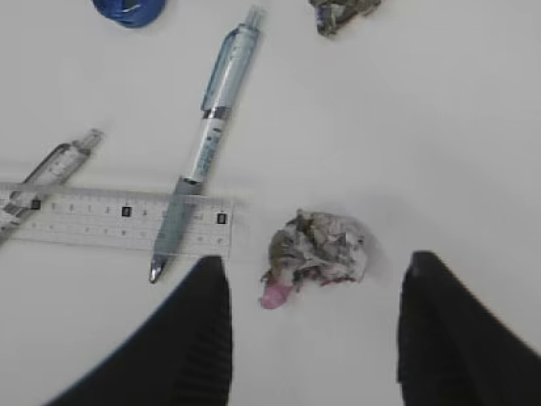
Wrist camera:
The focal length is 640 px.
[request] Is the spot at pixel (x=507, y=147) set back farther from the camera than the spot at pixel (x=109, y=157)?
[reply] no
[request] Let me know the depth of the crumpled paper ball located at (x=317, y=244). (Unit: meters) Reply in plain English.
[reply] Roughly 0.305 m from the viewpoint.
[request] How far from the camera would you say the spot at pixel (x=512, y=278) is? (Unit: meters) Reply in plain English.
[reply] The spot at pixel (x=512, y=278) sits about 0.297 m away.
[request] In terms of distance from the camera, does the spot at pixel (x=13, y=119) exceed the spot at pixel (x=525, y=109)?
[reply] yes
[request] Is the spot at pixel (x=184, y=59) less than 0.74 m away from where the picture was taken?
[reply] yes
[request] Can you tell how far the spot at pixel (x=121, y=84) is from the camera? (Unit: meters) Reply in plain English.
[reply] Depth: 0.345 m.
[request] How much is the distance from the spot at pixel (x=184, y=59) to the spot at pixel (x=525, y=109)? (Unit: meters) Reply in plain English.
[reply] Just about 0.174 m.
